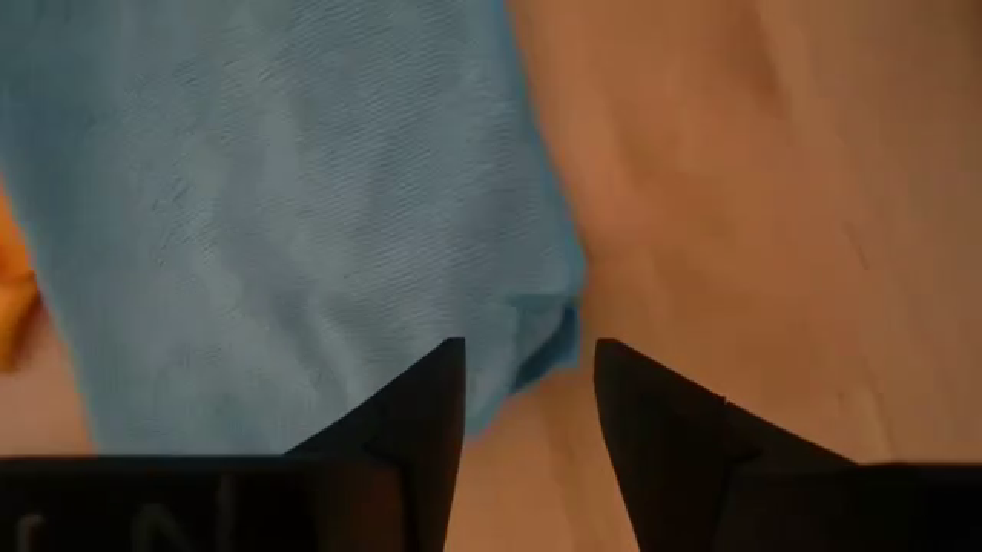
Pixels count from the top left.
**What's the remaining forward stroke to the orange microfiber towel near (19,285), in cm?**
8.7 cm

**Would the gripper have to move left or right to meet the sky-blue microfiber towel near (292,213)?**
Left

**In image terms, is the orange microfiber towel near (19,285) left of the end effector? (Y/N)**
Y

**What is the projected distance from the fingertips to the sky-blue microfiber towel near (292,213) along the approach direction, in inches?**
3.1 in

